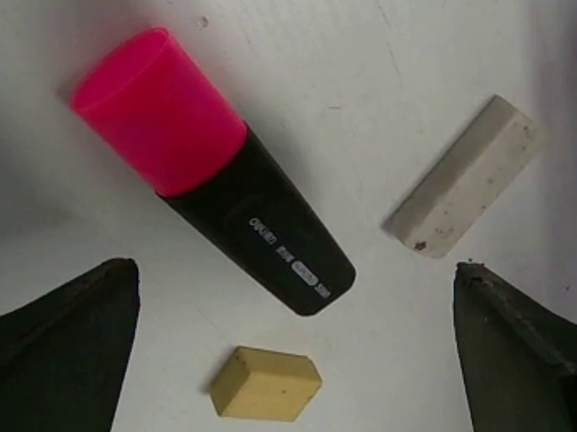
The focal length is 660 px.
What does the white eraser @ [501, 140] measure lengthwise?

2.1 inches.

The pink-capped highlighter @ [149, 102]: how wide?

1.0 inches.

